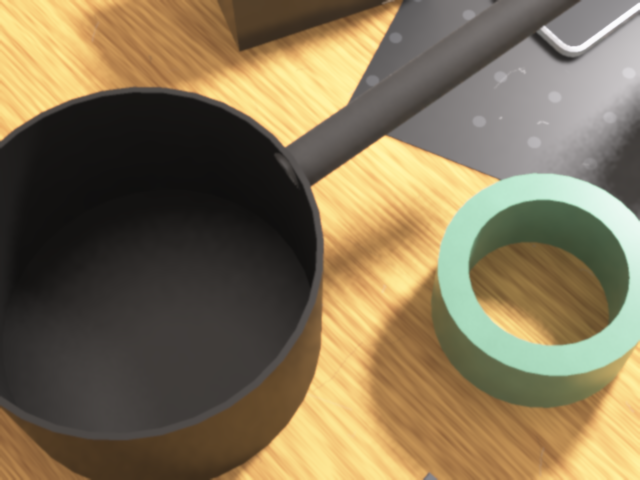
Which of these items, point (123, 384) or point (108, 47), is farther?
point (108, 47)

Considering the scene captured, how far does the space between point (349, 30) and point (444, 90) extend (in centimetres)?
15.2

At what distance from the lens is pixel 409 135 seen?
63.7cm

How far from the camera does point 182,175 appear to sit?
0.608 m

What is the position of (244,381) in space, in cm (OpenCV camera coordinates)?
(-3.7, 7.0, 57.4)

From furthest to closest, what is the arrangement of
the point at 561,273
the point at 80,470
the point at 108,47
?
the point at 108,47
the point at 561,273
the point at 80,470

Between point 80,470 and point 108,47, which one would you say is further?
point 108,47

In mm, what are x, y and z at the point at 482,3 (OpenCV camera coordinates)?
(95, -138, 675)

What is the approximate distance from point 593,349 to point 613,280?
0.192 feet

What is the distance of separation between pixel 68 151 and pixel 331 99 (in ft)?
0.517

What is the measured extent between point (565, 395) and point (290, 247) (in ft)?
0.521

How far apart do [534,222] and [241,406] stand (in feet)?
0.631

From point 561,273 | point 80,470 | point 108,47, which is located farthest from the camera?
point 108,47

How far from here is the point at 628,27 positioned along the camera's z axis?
66.5cm

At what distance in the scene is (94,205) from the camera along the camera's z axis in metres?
0.616

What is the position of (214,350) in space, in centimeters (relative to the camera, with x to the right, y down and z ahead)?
(-5.3, 5.5, 58.1)

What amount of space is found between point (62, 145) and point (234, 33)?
0.462ft

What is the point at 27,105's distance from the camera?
651mm

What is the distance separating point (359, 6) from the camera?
668 mm

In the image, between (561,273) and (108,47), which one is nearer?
(561,273)

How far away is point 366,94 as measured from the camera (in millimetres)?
531

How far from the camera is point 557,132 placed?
63.6 centimetres

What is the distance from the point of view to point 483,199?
56.6 centimetres
